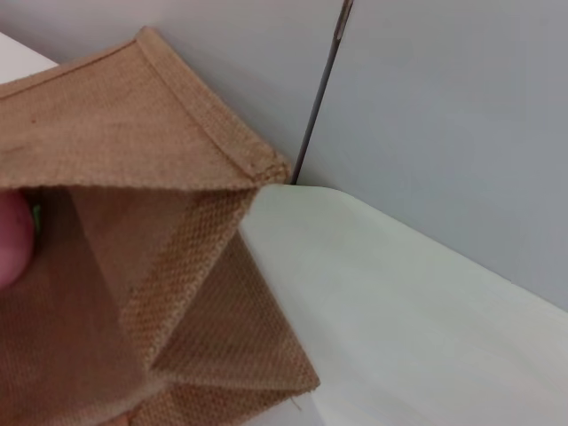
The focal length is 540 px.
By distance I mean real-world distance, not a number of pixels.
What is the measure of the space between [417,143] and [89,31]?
0.258 m

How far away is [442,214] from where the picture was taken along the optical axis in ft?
1.160

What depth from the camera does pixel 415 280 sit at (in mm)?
352

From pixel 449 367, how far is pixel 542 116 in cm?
15.1

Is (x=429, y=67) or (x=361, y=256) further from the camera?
(x=361, y=256)

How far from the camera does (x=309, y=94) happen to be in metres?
0.336

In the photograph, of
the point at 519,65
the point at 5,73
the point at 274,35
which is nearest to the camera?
the point at 519,65

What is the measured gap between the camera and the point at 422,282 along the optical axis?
35.2 cm

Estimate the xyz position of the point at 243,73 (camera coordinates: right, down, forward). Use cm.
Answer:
(-3.0, -9.2, 35.1)

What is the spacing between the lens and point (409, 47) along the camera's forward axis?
0.915 ft

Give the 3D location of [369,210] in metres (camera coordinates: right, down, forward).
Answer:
(0.057, -0.002, 0.381)

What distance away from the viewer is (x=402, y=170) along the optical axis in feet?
1.127

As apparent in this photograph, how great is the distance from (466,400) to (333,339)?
0.270 ft

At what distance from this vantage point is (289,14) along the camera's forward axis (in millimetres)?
301

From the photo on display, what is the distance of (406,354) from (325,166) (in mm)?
136

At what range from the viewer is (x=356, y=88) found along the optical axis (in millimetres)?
315

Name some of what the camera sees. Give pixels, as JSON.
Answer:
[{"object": "pale pink peach", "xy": [13, 240]}]

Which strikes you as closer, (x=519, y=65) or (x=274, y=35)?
(x=519, y=65)
